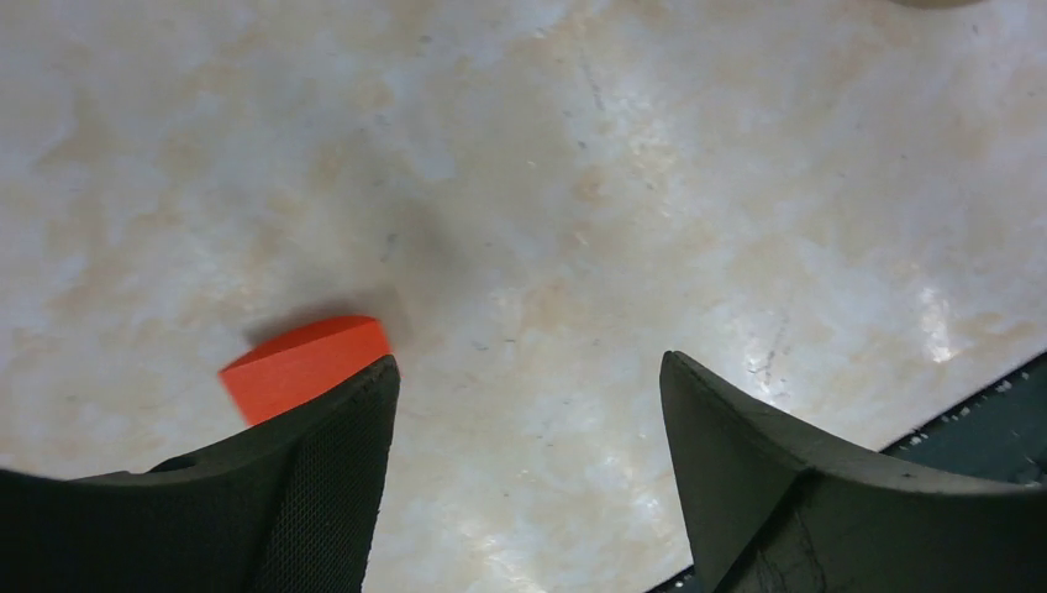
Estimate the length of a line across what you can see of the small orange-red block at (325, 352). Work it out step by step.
Real span ~ 5.4 cm
Endpoints: (232, 399), (380, 325)
Span in pixels = sqrt((380 - 232)**2 + (399 - 325)**2) = 165 px
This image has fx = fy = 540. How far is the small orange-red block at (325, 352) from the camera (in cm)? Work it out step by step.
Distance = focal length * real span / span in pixels = 540 * 5.4 / 165 = 17.7 cm
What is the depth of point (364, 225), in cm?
18.0
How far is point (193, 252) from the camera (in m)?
0.172
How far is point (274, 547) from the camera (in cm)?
7.6
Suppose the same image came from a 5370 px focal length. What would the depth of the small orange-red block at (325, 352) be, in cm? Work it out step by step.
Distance = focal length * real span / span in pixels = 5370 * 5.4 / 165 = 175.7 cm
